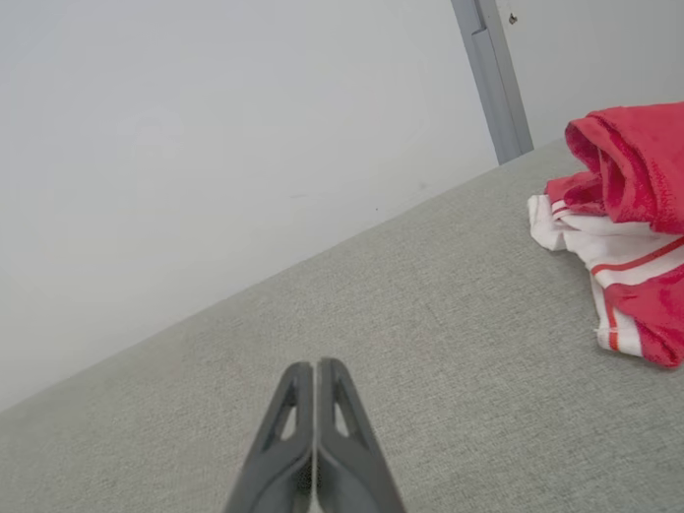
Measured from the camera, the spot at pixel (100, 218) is 632 mm away.
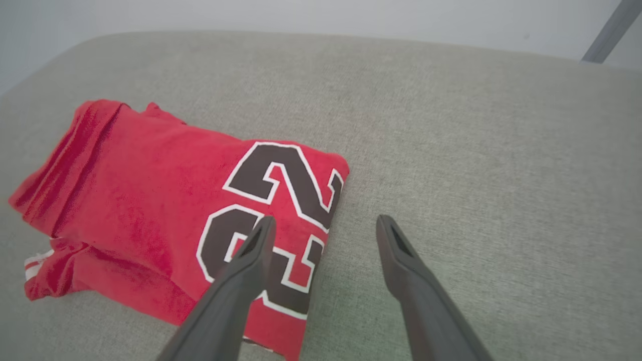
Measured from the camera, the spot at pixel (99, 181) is 155 mm away.
